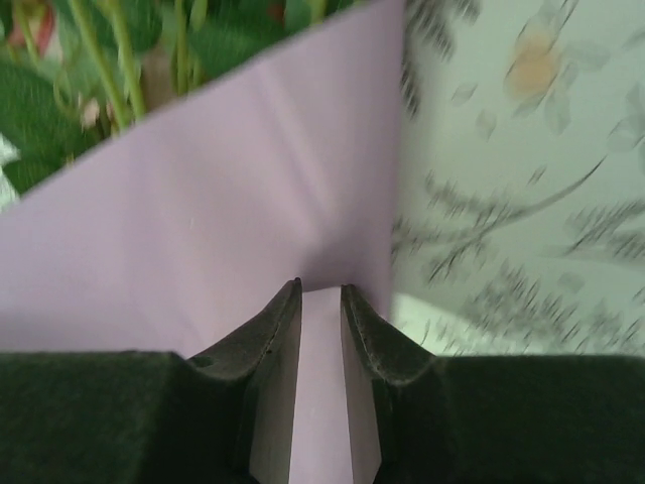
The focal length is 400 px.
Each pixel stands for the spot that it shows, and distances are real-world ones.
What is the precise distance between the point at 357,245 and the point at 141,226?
0.098m

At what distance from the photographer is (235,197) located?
0.509 feet

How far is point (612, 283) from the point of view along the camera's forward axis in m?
0.113

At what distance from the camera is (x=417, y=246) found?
142 millimetres

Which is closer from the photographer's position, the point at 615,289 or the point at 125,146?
the point at 615,289

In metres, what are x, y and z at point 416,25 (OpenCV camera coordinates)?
(0.030, -0.070, 0.128)

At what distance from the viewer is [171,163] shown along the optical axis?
15.9cm

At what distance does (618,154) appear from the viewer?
10.6 cm

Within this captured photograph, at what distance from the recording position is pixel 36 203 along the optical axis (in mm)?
184

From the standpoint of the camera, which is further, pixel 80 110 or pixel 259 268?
pixel 80 110

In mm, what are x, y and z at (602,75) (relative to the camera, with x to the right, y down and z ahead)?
(74, -44, 105)

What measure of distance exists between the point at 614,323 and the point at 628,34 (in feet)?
0.256

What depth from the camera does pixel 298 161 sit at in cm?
14.2

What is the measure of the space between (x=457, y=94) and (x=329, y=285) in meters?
0.082

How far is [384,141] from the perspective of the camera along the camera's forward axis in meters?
0.133

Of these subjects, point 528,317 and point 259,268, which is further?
point 259,268

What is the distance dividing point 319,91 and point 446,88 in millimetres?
41
